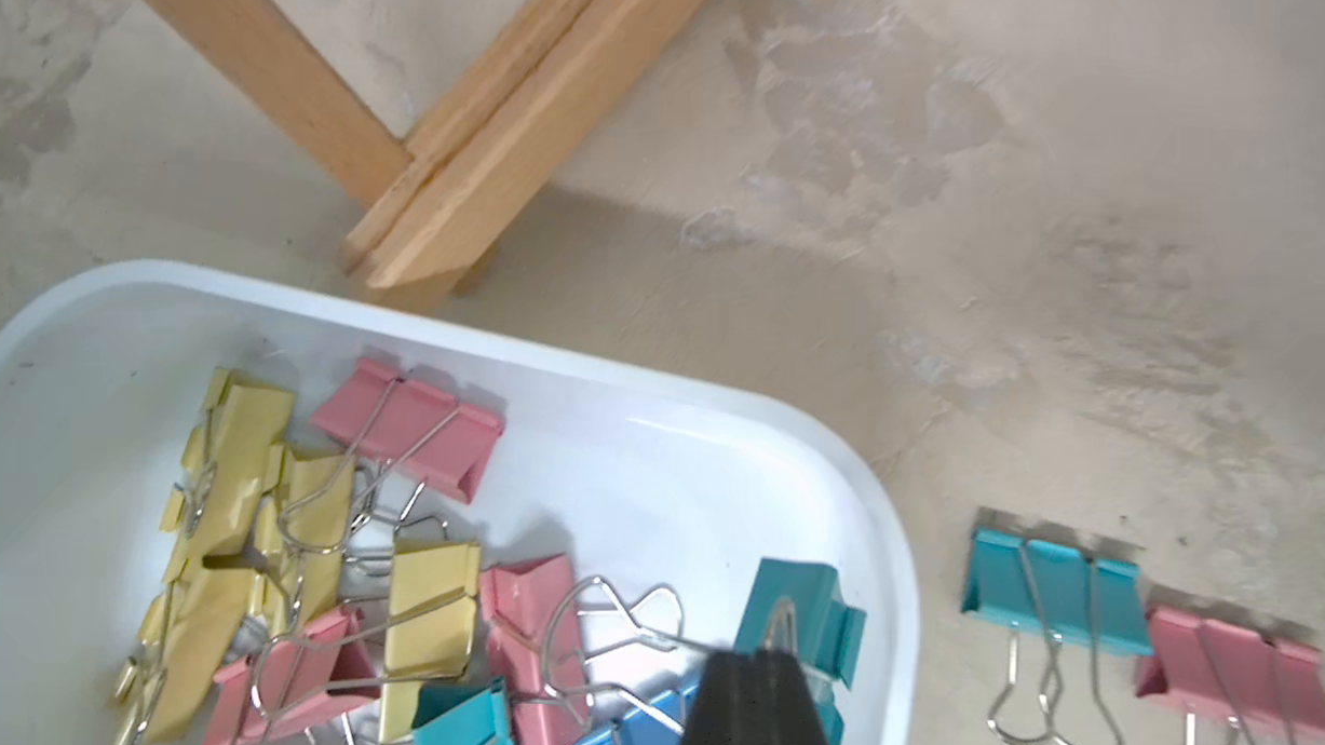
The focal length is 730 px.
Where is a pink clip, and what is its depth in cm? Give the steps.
Pixel: (450, 464)
Endpoints: (337, 391), (487, 462)
Size in the image = sqrt((487 - 337)**2 + (462 - 391)**2) = 166 px
Actual size ~ 5.4 cm
Distance from the camera = focal length * actual size / size in the image = 730 * 5.4 / 166 = 23.7 cm
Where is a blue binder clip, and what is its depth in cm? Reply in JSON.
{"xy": [1062, 595], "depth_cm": 22.1}
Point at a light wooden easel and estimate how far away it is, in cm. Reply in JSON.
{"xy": [443, 186], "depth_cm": 19.6}
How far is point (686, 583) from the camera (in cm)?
23.7
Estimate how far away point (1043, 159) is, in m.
0.251
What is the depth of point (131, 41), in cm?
26.5
